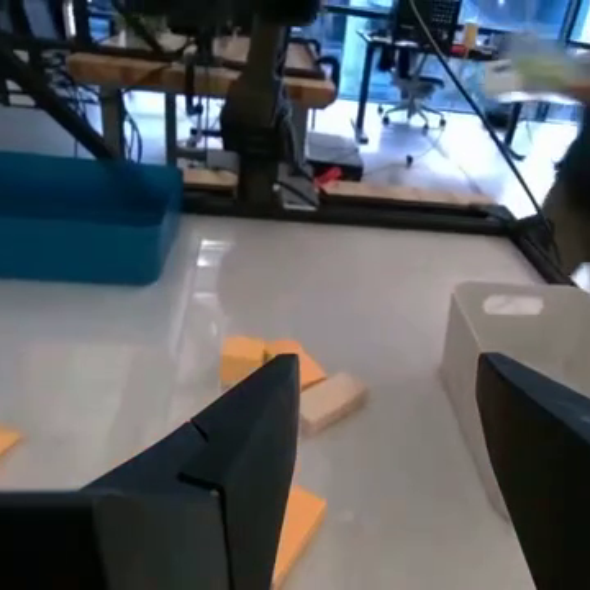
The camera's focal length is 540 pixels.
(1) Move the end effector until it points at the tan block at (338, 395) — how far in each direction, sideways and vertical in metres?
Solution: left 0.021 m, then down 0.166 m
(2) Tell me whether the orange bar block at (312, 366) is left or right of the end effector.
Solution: left
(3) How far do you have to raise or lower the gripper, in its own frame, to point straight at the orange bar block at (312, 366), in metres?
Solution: down 0.156 m
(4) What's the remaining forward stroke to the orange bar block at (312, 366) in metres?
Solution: approx. 0.297 m
